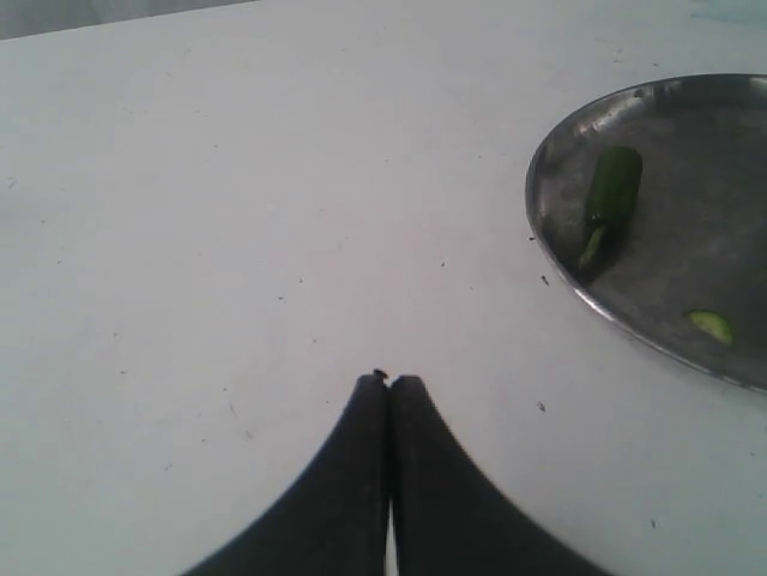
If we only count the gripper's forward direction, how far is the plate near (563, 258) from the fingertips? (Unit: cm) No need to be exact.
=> 19
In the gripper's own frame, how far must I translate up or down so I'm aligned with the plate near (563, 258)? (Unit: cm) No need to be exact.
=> 4 down
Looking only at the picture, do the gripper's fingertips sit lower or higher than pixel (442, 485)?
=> Higher.
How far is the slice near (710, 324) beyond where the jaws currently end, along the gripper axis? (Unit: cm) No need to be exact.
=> 14
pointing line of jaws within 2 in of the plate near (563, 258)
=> Nope.
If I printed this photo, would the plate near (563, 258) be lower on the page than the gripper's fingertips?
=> Nope.
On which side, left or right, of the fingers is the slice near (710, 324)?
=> right
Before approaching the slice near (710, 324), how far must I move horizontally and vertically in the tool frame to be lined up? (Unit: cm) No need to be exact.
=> 15 right; 5 down
